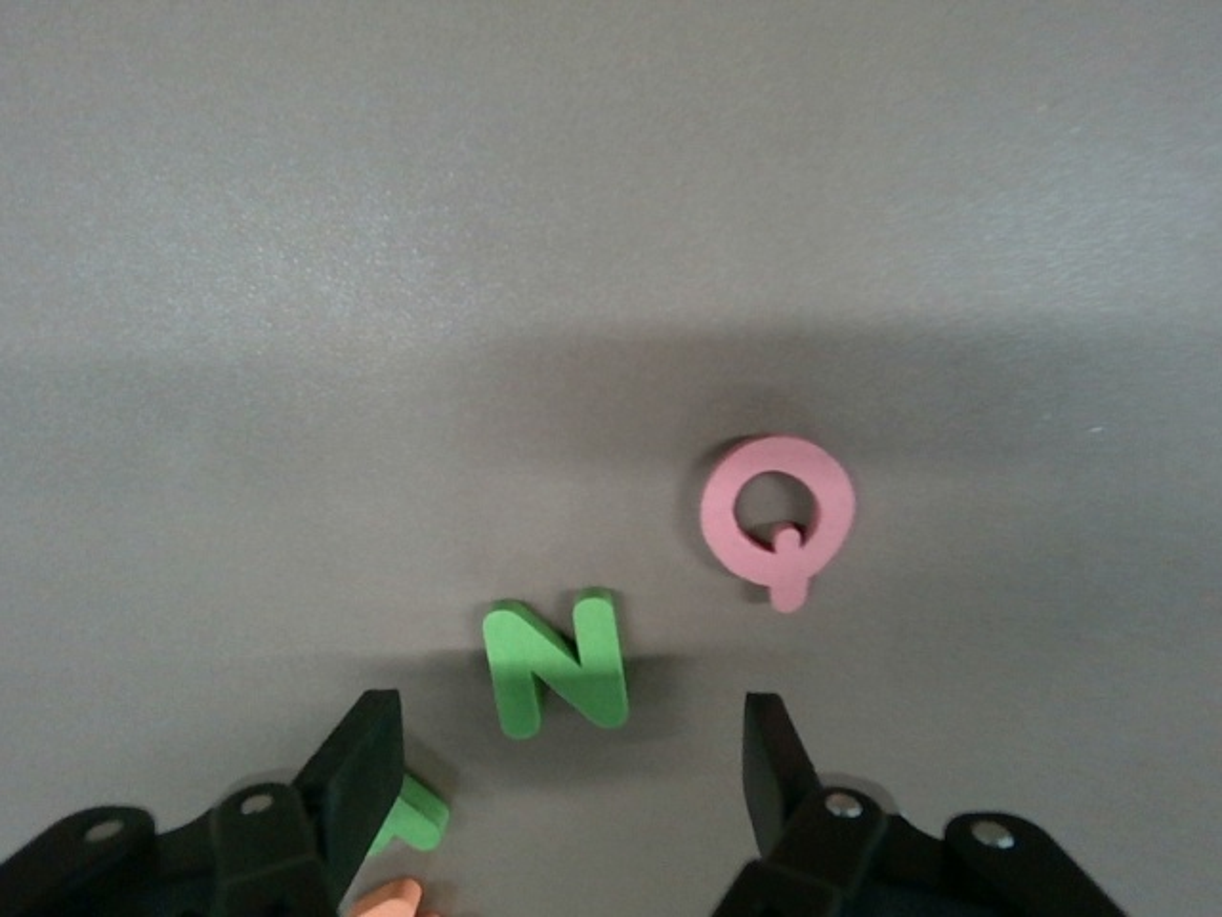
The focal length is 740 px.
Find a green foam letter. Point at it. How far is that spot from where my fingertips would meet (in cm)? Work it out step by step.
Where the fingertips would meet: pixel (570, 746), depth: about 16.4 cm
Green foam letter: pixel (531, 658), depth: about 16.8 cm
Forward = object depth - fingertip depth = 16.8 - 16.4 = 0.4 cm
Right of the fingertips: about -0.9 cm
Down from the fingertips: about -1.9 cm
Straight-line distance = sqrt(forward^2 + right^2 + down^2) = sqrt(0.4^2 + (-0.9)^2 + (-1.9)^2) = 2.1 cm
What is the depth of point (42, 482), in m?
0.168
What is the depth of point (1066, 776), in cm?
18.1
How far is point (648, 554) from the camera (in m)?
0.171
